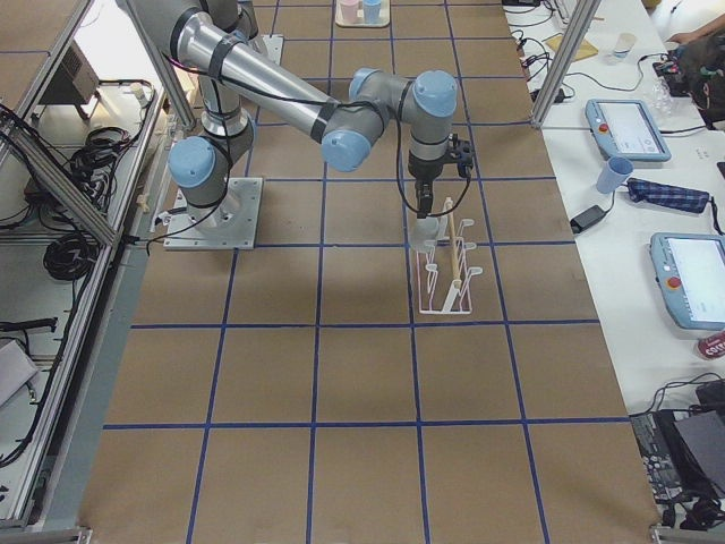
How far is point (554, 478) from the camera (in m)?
0.89
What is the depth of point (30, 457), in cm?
151.0
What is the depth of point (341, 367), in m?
1.01
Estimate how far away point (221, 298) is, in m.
1.10
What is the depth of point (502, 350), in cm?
102.5
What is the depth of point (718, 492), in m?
0.83
